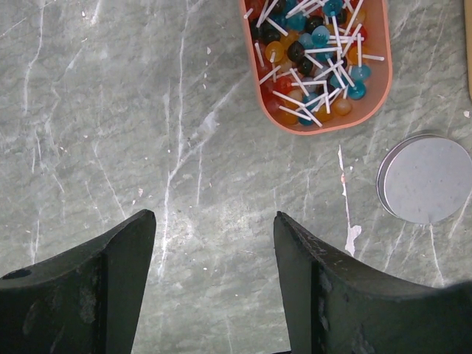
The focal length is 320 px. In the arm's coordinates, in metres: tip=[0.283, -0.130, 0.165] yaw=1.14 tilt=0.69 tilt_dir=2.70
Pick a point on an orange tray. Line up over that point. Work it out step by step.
Orange tray: at (366, 106)
Spot straight below the gripper: (219, 165)
Error right in the image ≈ 0.120 m
Error up in the image ≈ 0.054 m
Image right, in the arm's axes = (cos(yaw), sin(yaw)) = (cos(1.14), sin(1.14)) = (0.418, 0.909)
Image up, in the arm's axes = (-sin(yaw), cos(yaw)) = (-0.909, 0.418)
Move = error right × image right + error up × image up = 0.120 × (0.418, 0.909) + 0.054 × (-0.909, 0.418) = (0.001, 0.132) m
Goal = tip + move = (0.283, -0.130) + (0.001, 0.132) = (0.284, 0.002) m
Length of the move = √(0.001² + 0.132²) = 0.132 m
Lined up before the move (within 0.02 m)? 0.132 ≥ 0.02, so no
